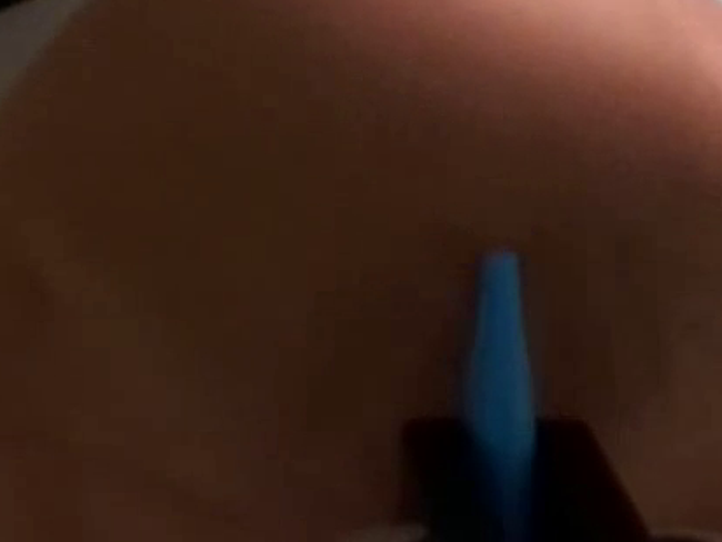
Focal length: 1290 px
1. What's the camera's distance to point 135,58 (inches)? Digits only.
6.6
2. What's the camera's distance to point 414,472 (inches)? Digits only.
6.1
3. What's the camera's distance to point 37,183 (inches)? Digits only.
6.6
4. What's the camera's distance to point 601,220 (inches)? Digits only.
6.7
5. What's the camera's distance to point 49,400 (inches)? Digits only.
6.7
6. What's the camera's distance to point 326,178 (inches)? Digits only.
6.6
